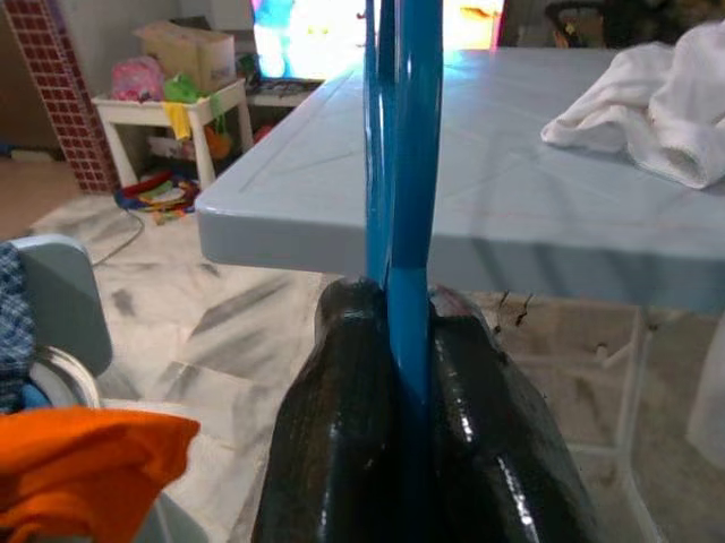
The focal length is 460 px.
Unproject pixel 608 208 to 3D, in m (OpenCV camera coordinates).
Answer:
(0.140, -0.035, 0.270)

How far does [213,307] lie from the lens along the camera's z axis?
1.392 meters

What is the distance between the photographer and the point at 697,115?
1.122 feet

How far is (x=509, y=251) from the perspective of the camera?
0.804 feet

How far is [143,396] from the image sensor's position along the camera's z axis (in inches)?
44.60

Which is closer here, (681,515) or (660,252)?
(660,252)

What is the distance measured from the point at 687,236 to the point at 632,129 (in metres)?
0.138

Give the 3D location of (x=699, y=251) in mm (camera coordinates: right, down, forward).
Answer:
(168, -9, 235)

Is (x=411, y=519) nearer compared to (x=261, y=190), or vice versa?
(x=411, y=519)

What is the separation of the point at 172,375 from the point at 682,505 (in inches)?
45.12

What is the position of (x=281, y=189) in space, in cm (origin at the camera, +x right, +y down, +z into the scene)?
(-5.5, -5.0, 29.3)

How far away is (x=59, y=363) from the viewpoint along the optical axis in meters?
0.478

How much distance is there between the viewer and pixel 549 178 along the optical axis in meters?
0.307

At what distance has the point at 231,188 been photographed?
295mm

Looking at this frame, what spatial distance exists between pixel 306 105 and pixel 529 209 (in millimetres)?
322

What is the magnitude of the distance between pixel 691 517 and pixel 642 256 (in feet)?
2.917

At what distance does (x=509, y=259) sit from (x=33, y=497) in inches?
11.97

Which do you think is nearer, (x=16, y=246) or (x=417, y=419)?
(x=417, y=419)

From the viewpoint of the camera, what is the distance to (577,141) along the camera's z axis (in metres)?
0.355

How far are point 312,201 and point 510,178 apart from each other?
0.135 meters

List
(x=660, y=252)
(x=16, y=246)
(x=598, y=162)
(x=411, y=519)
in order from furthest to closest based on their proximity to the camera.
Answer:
(x=16, y=246)
(x=598, y=162)
(x=660, y=252)
(x=411, y=519)

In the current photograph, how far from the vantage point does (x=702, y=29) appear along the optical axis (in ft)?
1.232

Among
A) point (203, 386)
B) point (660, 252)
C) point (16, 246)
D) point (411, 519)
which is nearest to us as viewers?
point (411, 519)
